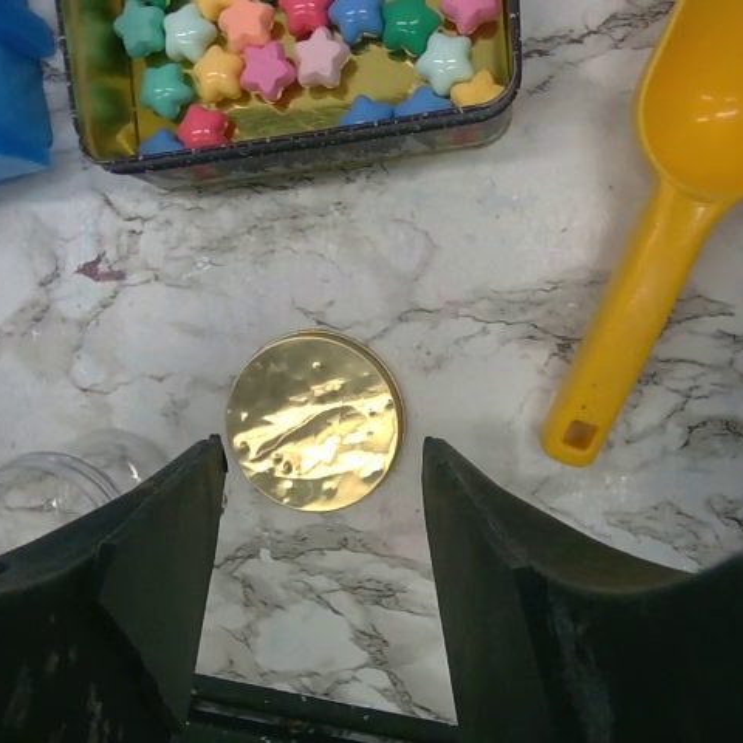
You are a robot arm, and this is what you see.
| the gold lid measured width (inches) | 3.2 |
| depth reading for the yellow scoop (inches) | 8.3 |
| the gold lid at <316, 406> to the yellow scoop at <736, 92> dist (inches) | 7.8 |
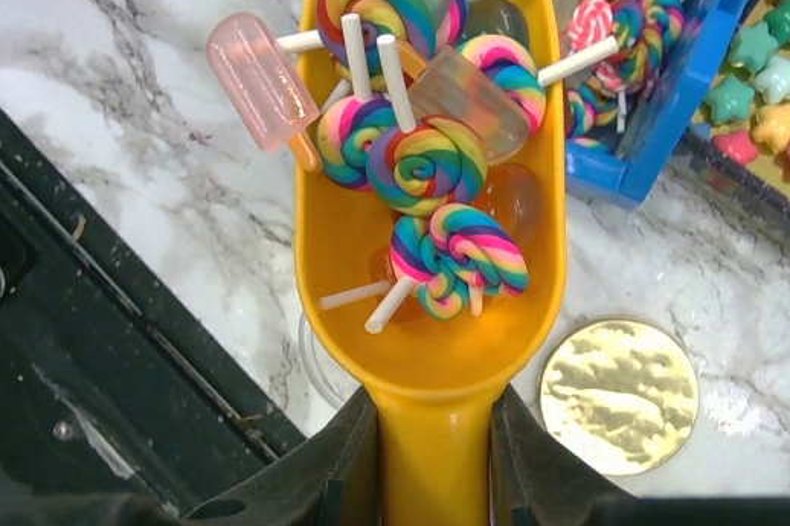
| the pink ice-pop candy at <253, 69> measured width (inches) | 0.6 |
| depth reading for the pink ice-pop candy at <253, 69> (inches) | 4.8 |
| the round gold lid at <619, 389> to the pink ice-pop candy at <253, 69> dist (inches) | 9.7 |
